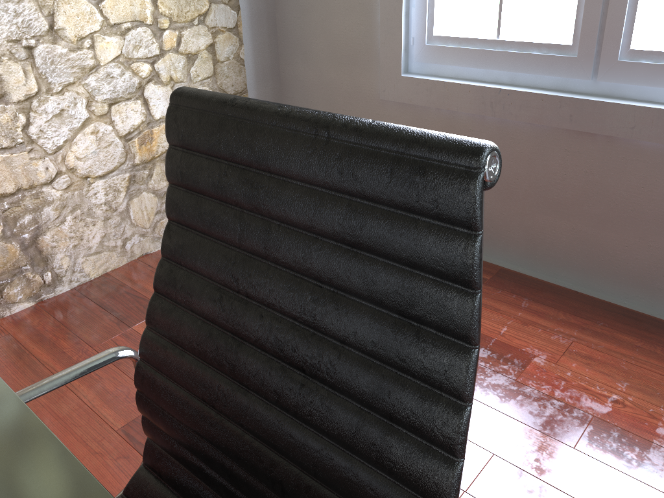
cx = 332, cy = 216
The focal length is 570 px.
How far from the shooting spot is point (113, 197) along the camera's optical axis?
2299 millimetres

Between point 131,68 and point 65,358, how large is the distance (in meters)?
1.10

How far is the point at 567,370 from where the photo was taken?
5.64ft

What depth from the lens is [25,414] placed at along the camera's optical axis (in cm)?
61

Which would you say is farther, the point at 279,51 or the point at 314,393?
the point at 279,51

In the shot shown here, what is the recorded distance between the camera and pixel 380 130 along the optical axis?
0.51 meters

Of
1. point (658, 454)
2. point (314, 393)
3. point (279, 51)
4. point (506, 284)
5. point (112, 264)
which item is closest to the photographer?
point (314, 393)

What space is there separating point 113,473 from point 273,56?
6.44 feet

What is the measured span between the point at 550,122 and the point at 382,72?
735 mm

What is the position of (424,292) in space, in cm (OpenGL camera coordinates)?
(8, -7, -51)

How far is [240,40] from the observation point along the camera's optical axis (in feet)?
8.46

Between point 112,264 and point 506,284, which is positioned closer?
point 506,284

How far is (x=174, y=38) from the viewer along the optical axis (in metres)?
2.32

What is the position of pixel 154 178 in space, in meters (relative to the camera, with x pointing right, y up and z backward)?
(-0.75, 0.16, -2.41)

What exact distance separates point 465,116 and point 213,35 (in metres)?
1.12

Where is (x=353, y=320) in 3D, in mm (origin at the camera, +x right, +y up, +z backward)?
(21, -103, -570)

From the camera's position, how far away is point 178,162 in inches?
27.7

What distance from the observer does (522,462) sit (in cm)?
142

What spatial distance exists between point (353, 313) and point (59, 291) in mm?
1971

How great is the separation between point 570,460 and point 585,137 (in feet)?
3.48

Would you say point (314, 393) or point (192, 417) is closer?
point (314, 393)

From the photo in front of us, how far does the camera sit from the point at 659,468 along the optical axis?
139cm

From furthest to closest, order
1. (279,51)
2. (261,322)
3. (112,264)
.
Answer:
(279,51)
(112,264)
(261,322)
